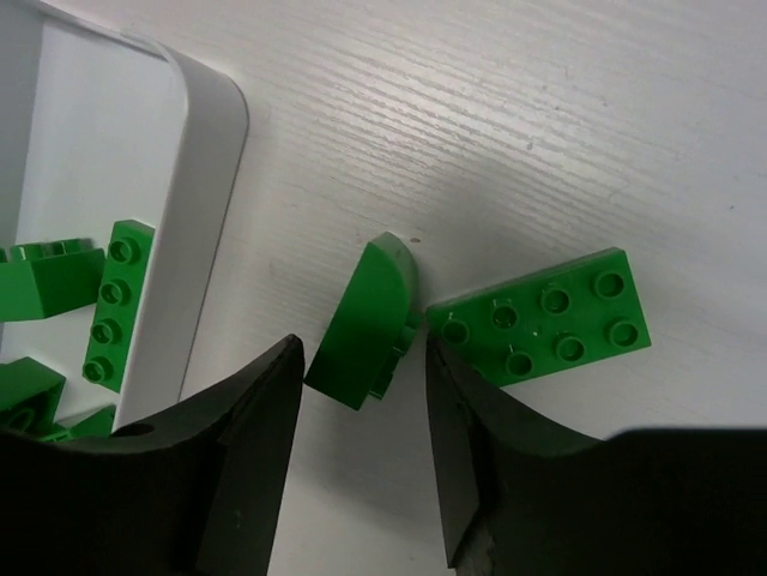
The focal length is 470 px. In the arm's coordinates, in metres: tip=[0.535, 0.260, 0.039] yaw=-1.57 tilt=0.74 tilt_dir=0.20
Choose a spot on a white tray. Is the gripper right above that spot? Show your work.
White tray: pixel (121, 129)
Going straight down, the gripper lands at: (364, 347)
Offset right in the image ≈ -0.090 m
Offset up in the image ≈ 0.070 m
Image right, in the arm's axes = (cos(yaw), sin(yaw)) = (cos(-1.57), sin(-1.57)) = (0.001, -1.000)
Image up, in the arm's axes = (-sin(yaw), cos(yaw)) = (1.000, 0.001)
Move = offset right × image right + offset up × image up = -0.090 × (0.001, -1.000) + 0.070 × (1.000, 0.001) = (0.070, 0.090) m
New position = tip + move = (0.535, 0.260) + (0.070, 0.090) = (0.605, 0.350) m
Distance to move = √(0.070² + 0.090²) = 0.114 m
Lined up (within 0.02 m)? 0.114 ≥ 0.02, so no
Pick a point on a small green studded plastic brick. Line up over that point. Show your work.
Small green studded plastic brick: pixel (571, 315)
Going straight down, the gripper lands at: (364, 347)
Offset right in the image ≈ 0.063 m
Offset up in the image ≈ 0.012 m
Image right, in the arm's axes = (cos(yaw), sin(yaw)) = (cos(-1.57), sin(-1.57)) = (0.001, -1.000)
Image up, in the arm's axes = (-sin(yaw), cos(yaw)) = (1.000, 0.001)
Move = offset right × image right + offset up × image up = 0.063 × (0.001, -1.000) + 0.012 × (1.000, 0.001) = (0.012, -0.063) m
New position = tip + move = (0.535, 0.260) + (0.012, -0.063) = (0.547, 0.197) m
Distance to move = √(0.012² + (-0.063)²) = 0.064 m
Lined up before moving (within 0.02 m)? 0.064 ≥ 0.02, so no
